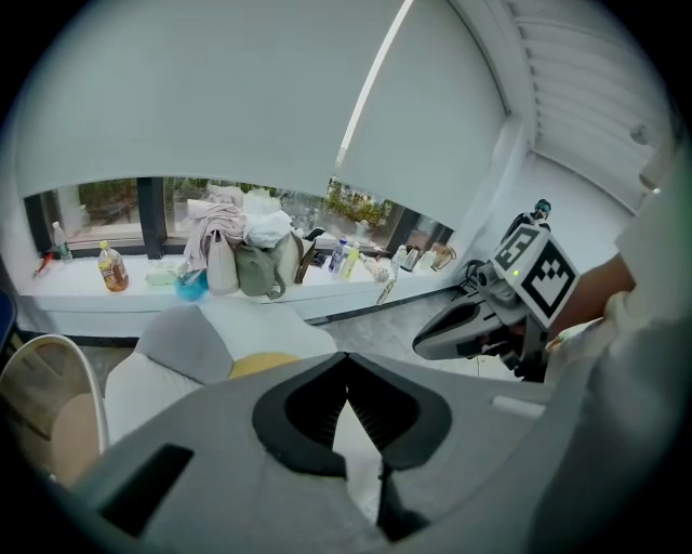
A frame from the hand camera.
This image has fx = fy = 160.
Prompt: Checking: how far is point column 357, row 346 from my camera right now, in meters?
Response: 1.055 metres

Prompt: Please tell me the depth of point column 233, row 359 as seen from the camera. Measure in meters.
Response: 0.529 metres

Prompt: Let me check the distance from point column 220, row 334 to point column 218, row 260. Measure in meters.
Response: 0.287 metres

